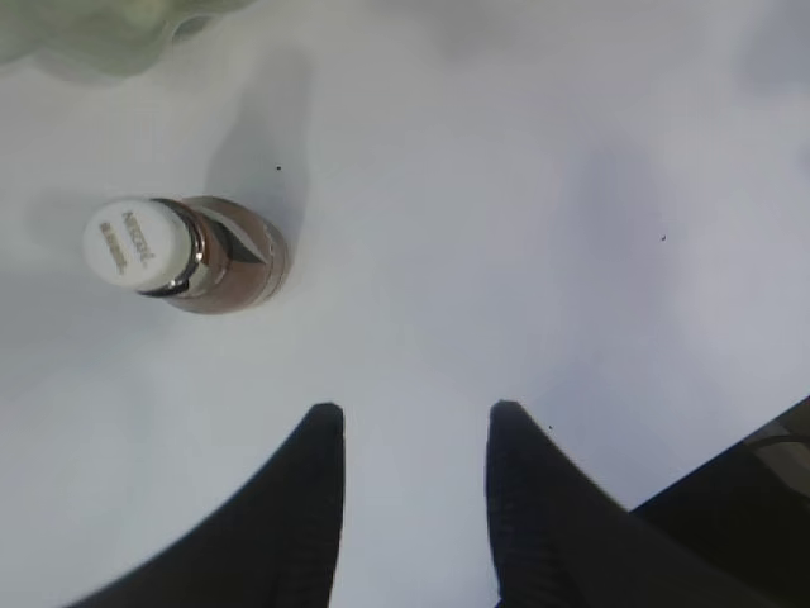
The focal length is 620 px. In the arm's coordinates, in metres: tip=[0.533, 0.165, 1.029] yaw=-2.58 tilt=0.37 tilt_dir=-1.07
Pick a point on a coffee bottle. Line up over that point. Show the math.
Coffee bottle: at (209, 251)
Going straight down, the gripper lands at: (401, 336)
Error right in the picture ~ -0.075 m
Error up in the picture ~ 0.044 m
Picture right, in the arm's axes = (cos(yaw), sin(yaw)) = (cos(-2.58), sin(-2.58)) = (-0.846, -0.533)
Picture up, in the arm's axes = (-sin(yaw), cos(yaw)) = (0.533, -0.846)
Move = error right * picture right + error up * picture up = -0.075 * (-0.846, -0.533) + 0.044 * (0.533, -0.846) = (0.087, 0.003) m
Goal = tip + move = (0.533, 0.165) + (0.087, 0.003) = (0.620, 0.168) m
Distance to move = sqrt(0.087**2 + 0.003**2) = 0.087 m
Lined up already (within 0.02 m)? 0.087 >= 0.02, so no
